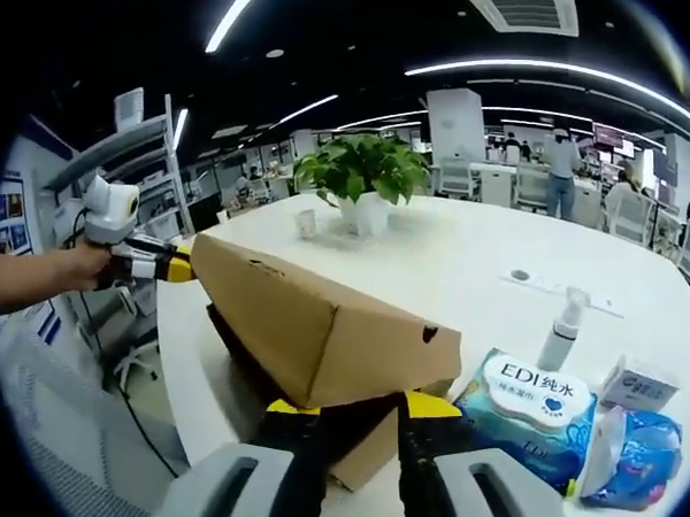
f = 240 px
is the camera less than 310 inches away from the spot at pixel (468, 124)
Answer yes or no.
Yes.

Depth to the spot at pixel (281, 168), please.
The depth is 232.4 inches.

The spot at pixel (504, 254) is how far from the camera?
Looks like 19.0 inches.

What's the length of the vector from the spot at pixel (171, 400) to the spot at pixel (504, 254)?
About 28.0 inches apart.

